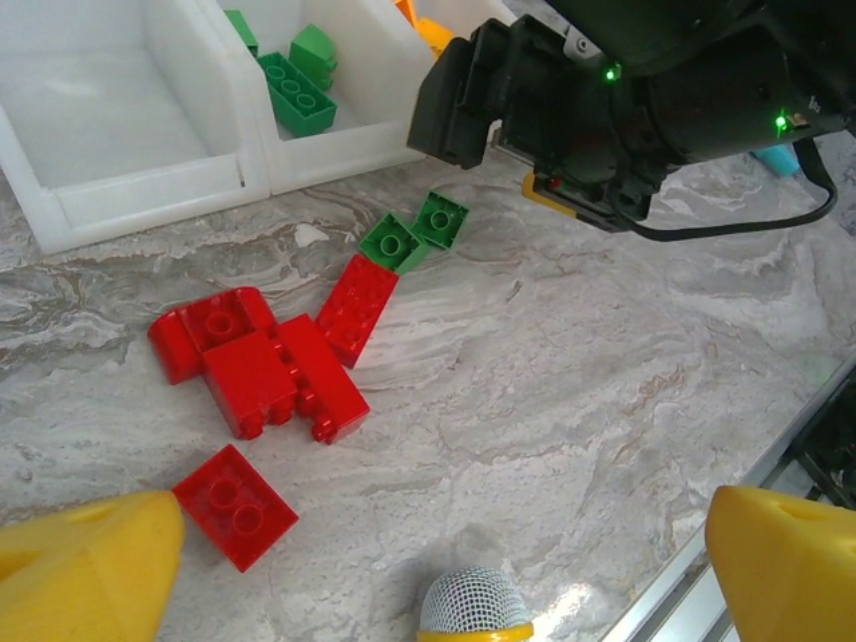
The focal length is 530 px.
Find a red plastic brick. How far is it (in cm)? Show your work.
Position in the image: (228, 498)
Opposite edges: (200, 468), (271, 546)
Size in pixels = sqrt((271 - 200)^2 + (546 - 468)^2) = 105 px
True size: about 4.7 cm
Depth = focal length * true size / size in pixels = 530 * 4.7 / 105 = 23.7 cm
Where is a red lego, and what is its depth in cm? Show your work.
Position in the image: (331, 400)
Opposite edges: (282, 324), (347, 433)
Size in pixels = sqrt((347 - 282)^2 + (433 - 324)^2) = 127 px
True size: about 6.6 cm
Depth = focal length * true size / size in pixels = 530 * 6.6 / 127 = 27.5 cm
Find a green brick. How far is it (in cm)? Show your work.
Position in the image: (391, 244)
Opposite edges: (373, 229), (414, 265)
Size in pixels = sqrt((414 - 373)^2 + (265 - 229)^2) = 55 px
True size: about 3.6 cm
Depth = focal length * true size / size in pixels = 530 * 3.6 / 55 = 34.7 cm
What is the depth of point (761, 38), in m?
0.156
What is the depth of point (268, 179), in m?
0.310
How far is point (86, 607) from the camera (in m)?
0.071
